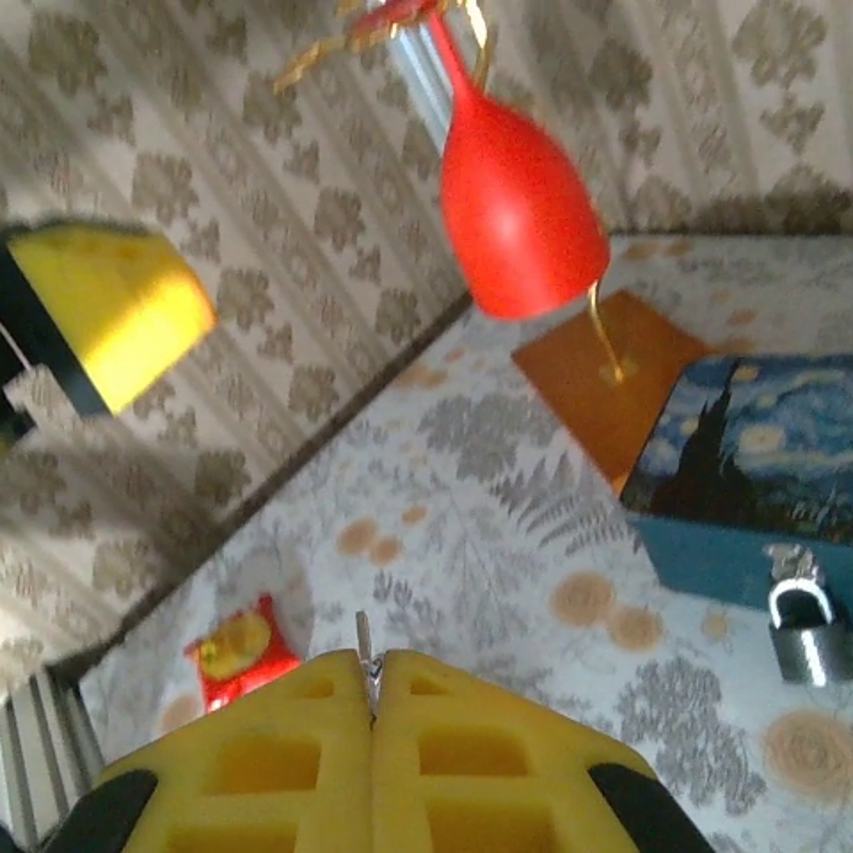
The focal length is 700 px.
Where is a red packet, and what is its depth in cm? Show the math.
Pixel: (237, 649)
Endpoints: (200, 672), (280, 631)
Apparent size = sqrt((280 - 200)^2 + (672 - 631)^2) = 90 px
Physical size: about 6.7 cm
Distance = focal length * physical size / apparent size = 700 * 6.7 / 90 = 52.1 cm
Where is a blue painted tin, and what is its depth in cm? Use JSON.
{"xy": [784, 480], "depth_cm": 33.9}
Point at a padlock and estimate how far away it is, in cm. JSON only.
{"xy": [805, 631], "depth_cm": 32.6}
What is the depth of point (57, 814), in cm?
54.0
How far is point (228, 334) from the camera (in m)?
0.739
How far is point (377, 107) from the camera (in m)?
0.768
